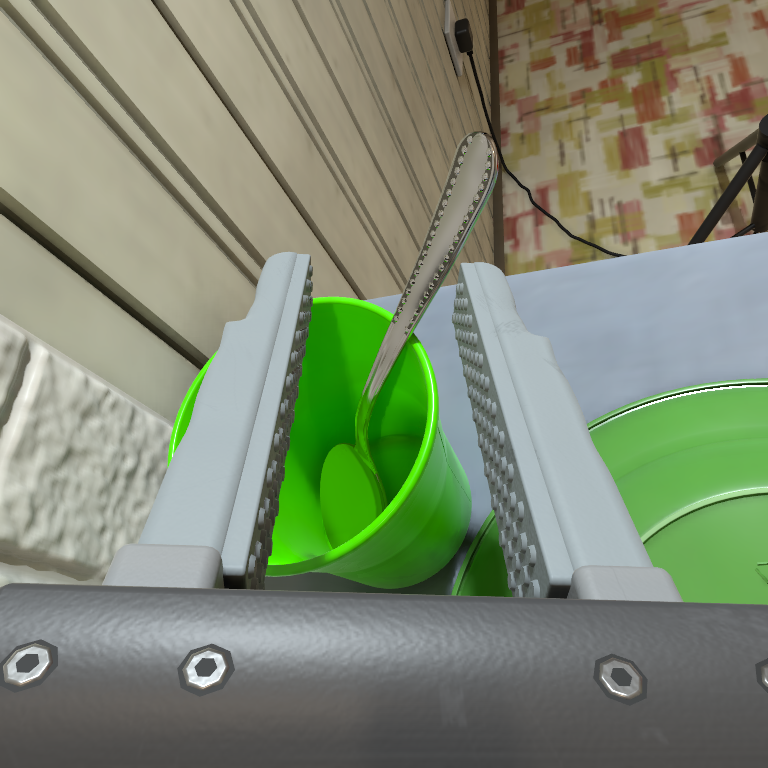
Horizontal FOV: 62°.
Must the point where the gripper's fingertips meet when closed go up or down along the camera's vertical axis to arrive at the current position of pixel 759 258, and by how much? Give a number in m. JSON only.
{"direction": "up", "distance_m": 0.023}

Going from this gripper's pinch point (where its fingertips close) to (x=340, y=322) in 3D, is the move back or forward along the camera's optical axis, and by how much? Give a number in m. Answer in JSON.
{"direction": "forward", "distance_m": 0.037}

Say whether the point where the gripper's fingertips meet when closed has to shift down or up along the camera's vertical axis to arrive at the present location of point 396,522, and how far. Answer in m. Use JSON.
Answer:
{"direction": "down", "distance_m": 0.062}

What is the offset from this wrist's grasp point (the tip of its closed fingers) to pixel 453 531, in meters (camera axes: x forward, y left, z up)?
(0.054, -0.024, -0.076)

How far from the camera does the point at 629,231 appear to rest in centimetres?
113.9

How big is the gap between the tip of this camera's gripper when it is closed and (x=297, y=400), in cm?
7.7

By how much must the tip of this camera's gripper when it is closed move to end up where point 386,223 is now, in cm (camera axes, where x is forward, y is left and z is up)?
(46.1, -0.2, 13.3)

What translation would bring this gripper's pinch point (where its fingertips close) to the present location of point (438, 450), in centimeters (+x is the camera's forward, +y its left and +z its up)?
(1.4, -1.5, -4.4)

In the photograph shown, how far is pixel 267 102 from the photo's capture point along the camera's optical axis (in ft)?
1.381

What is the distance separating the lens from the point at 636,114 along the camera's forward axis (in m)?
1.254

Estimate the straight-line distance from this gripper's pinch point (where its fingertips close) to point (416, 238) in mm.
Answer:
576

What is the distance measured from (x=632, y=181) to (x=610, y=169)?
0.177 ft

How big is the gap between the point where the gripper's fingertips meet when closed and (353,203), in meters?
0.407

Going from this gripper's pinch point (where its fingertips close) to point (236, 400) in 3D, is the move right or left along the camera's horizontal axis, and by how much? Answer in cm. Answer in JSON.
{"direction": "left", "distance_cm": 2.4}

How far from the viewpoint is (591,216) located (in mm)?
1183

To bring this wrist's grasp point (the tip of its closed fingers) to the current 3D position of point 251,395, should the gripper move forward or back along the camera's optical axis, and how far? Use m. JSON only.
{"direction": "back", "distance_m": 0.060}

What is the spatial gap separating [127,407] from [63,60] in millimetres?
144

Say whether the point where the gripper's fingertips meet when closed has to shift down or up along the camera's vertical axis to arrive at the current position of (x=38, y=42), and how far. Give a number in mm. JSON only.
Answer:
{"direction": "up", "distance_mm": 109}

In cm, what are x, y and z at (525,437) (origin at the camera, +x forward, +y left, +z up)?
(10.3, -2.3, -0.9)

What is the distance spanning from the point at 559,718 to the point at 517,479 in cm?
4.6
